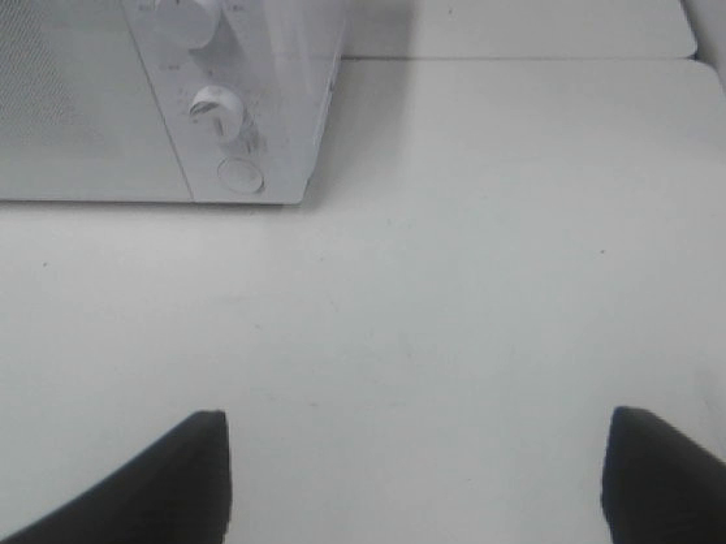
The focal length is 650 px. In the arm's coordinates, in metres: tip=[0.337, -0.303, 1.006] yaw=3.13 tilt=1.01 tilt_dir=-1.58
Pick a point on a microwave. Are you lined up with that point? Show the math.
Microwave: pixel (137, 100)
Where the gripper would land if lowered vertically: below the image
Error right in the image ≈ -0.195 m
Error up in the image ≈ 0.349 m
Image right, in the arm's axes = (cos(yaw), sin(yaw)) = (cos(3.13), sin(3.13)) = (-1.000, 0.012)
Image up, in the arm's axes = (-sin(yaw), cos(yaw)) = (-0.012, -1.000)
Move = error right × image right + error up × image up = -0.195 × (-1.000, 0.012) + 0.349 × (-0.012, -1.000) = (0.191, -0.351) m
New position = tip + move = (0.337, -0.303) + (0.191, -0.351) = (0.528, -0.654) m
Length of the move = √(0.191² + (-0.351)²) = 0.400 m
Lined up (within 0.02 m)? 0.400 ≥ 0.02, so no
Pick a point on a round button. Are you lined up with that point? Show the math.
Round button: pixel (238, 175)
Where the gripper would land if lowered vertically: below the image
Error right in the image ≈ -0.136 m
Error up in the image ≈ 0.340 m
Image right, in the arm's axes = (cos(yaw), sin(yaw)) = (cos(3.13), sin(3.13)) = (-1.000, 0.012)
Image up, in the arm's axes = (-sin(yaw), cos(yaw)) = (-0.012, -1.000)
Move = error right × image right + error up × image up = -0.136 × (-1.000, 0.012) + 0.340 × (-0.012, -1.000) = (0.132, -0.342) m
New position = tip + move = (0.337, -0.303) + (0.132, -0.342) = (0.469, -0.645) m
Length of the move = √(0.132² + (-0.342)²) = 0.367 m
Lined up (within 0.02 m)? 0.367 ≥ 0.02, so no
